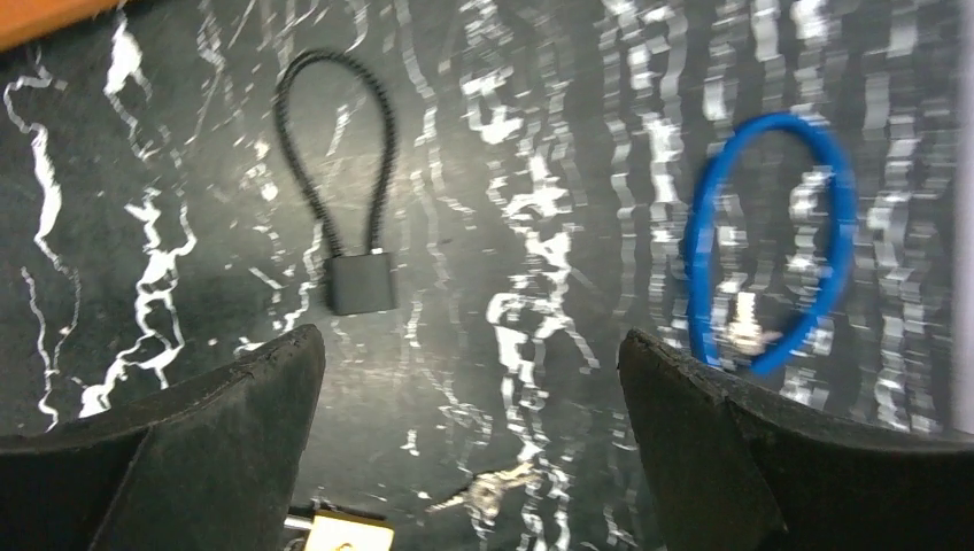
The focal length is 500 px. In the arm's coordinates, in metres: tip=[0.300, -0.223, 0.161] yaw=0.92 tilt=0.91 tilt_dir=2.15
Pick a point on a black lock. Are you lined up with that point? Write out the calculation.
Black lock: pixel (360, 274)
Going straight down, the gripper lands at: (373, 302)
Gap right in the image ≈ -0.008 m
Gap up in the image ≈ 0.015 m
Image right, in the arm's axes = (cos(yaw), sin(yaw)) = (cos(0.92), sin(0.92)) = (0.606, 0.796)
Image up, in the arm's axes = (-sin(yaw), cos(yaw)) = (-0.796, 0.606)
Move = gap right * image right + gap up * image up = -0.008 * (0.606, 0.796) + 0.015 * (-0.796, 0.606) = (-0.017, 0.003) m
New position = tip + move = (0.300, -0.223) + (-0.017, 0.003) = (0.283, -0.220) m
Distance to move = sqrt((-0.017)^2 + 0.003^2) = 0.017 m
Lined up (within 0.02 m)? 0.017 < 0.02, so yes
